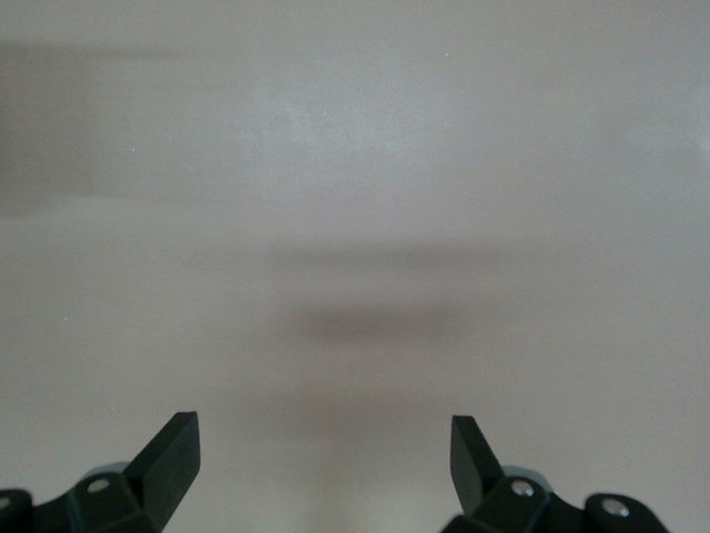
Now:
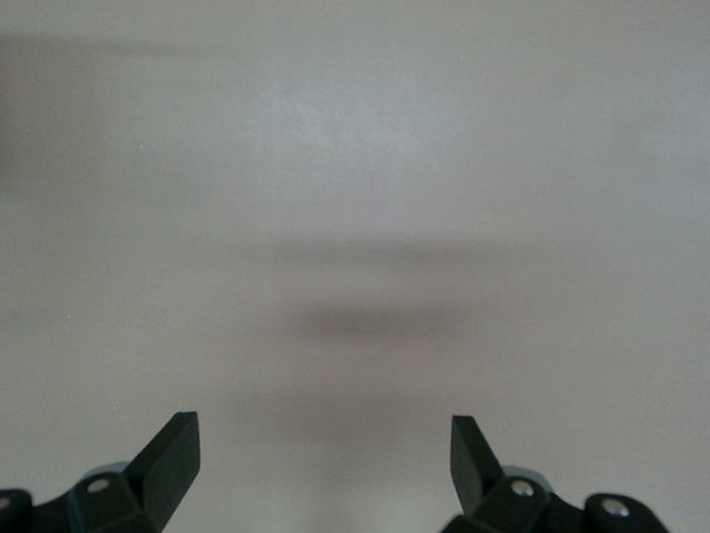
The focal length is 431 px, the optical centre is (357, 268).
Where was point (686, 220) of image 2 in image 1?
[675, 211]
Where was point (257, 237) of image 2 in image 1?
[250, 236]
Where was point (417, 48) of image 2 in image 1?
[403, 46]
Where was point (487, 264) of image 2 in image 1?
[478, 259]
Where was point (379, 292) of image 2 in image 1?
[372, 289]
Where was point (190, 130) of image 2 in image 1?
[181, 132]
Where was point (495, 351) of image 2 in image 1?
[488, 345]
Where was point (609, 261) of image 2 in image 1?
[600, 254]
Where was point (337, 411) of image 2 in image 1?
[333, 408]
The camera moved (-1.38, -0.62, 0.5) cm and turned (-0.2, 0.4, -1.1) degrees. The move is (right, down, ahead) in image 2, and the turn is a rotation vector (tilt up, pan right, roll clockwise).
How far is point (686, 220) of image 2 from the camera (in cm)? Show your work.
Match in image 1: (675, 211)
Lens distortion: small
With the camera's turn undone = (675, 211) rotated by (0.2, -0.4, 1.1) degrees = (672, 216)
Shift in x = 672 - 686 = -14 px
Pixels from centre = 672 - 357 = 315 px
Depth = (focal length * move right - pixels from centre * move ahead) / shift = (431 * (-1.38) - 315 * 0.5) / (-14) = (-594.78 - 157.5) / (-14) = -752.28 / (-14) = 53.7 cm
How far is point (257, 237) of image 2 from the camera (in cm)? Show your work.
Match in image 1: (250, 236)
Lens distortion: small
With the camera's turn undone = (250, 236) rotated by (0.2, -0.4, 1.1) degrees = (247, 232)
Shift in x = 247 - 257 = -10 px
Pixels from centre = 247 - 357 = -110 px
Depth = (focal length * move right - pixels from centre * move ahead) / shift = (431 * (-1.38) - (-110) * 0.5) / (-10) = (-594.78 - (-55)) / (-10) = -539.78 / (-10) = 54.0 cm
